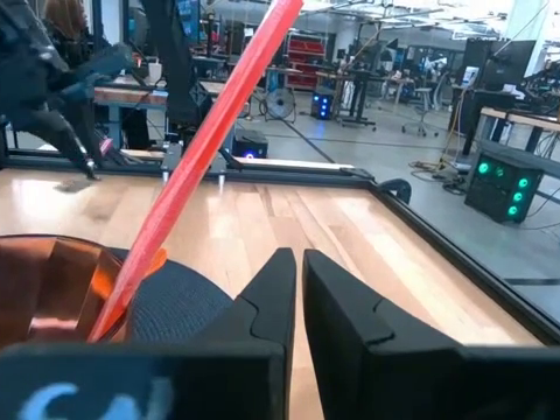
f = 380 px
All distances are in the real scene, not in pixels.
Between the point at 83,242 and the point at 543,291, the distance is two hundred seventy-three centimetres.
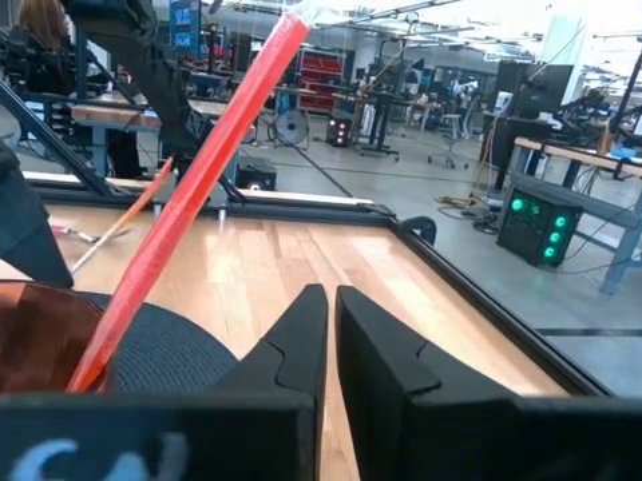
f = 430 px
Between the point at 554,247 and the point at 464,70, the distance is two hundred forty-one centimetres.
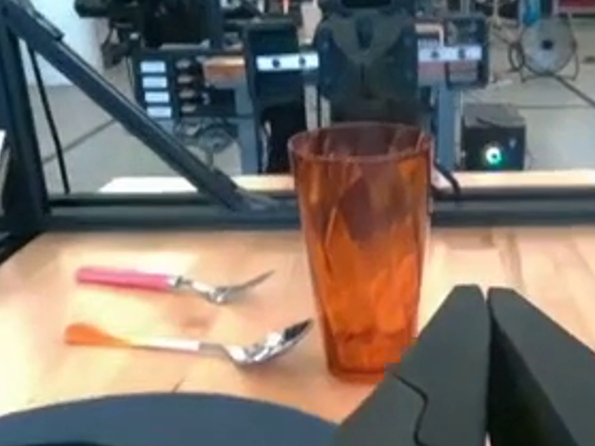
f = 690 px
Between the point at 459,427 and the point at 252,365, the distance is forty-nine centimetres.
